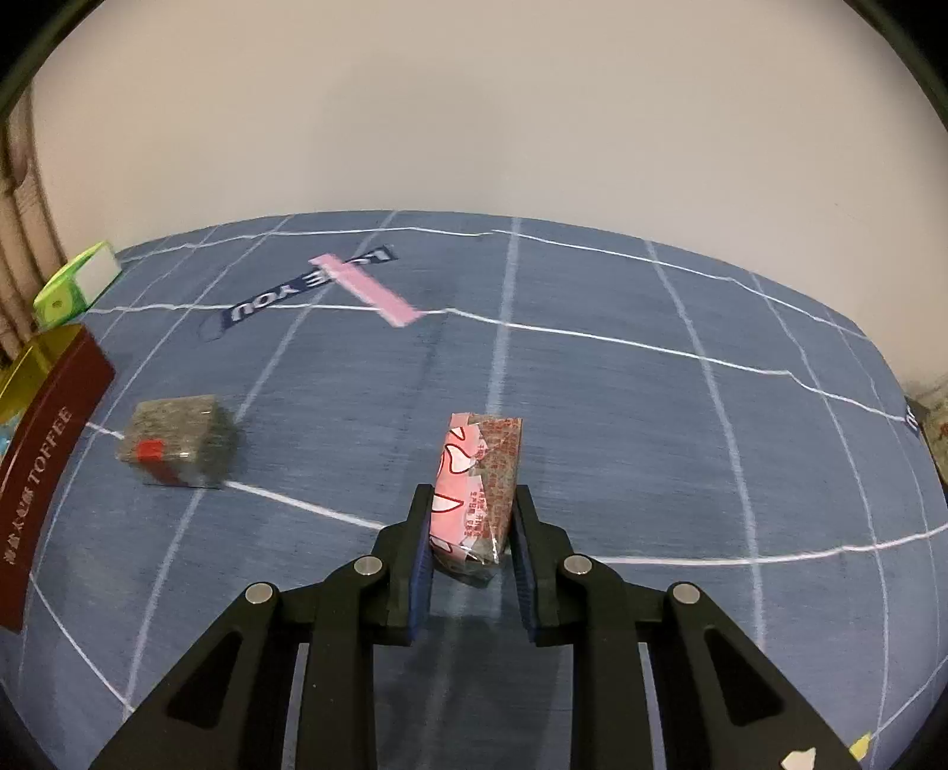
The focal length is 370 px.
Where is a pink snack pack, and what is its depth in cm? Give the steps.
Pixel: (475, 482)
Endpoints: (434, 490), (512, 502)
Span in the image = √((512 − 434)² + (502 − 490)²) = 79 px
Real span ≈ 2.3 cm
Distance from the camera = focal length × real span ÷ span in the image = 370 × 2.3 ÷ 79 = 10.8 cm
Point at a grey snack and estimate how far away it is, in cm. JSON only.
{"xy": [179, 442], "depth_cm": 11.8}
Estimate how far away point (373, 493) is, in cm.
13.8
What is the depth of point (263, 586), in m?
0.063
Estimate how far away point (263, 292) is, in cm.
23.5
